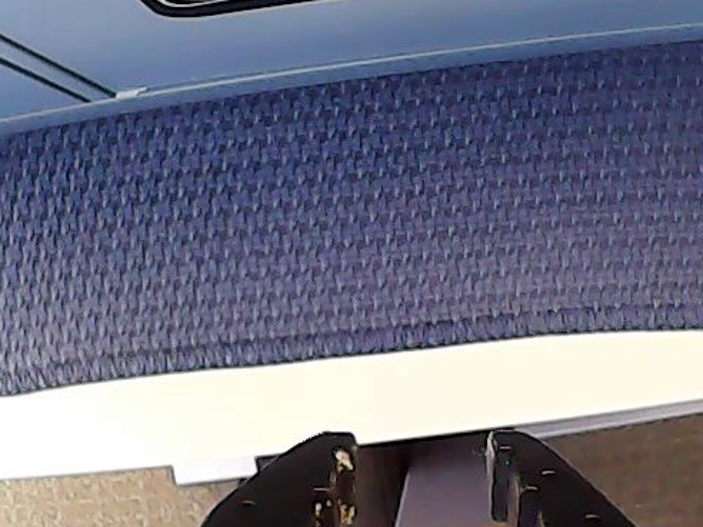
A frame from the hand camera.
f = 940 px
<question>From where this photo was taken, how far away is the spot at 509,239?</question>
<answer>~178 mm.</answer>
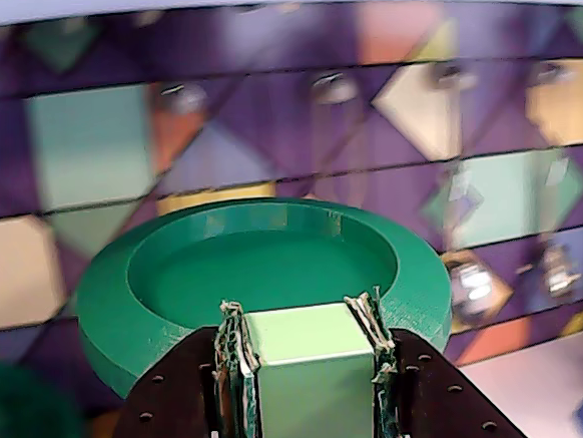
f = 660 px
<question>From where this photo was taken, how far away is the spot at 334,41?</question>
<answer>~346 mm.</answer>
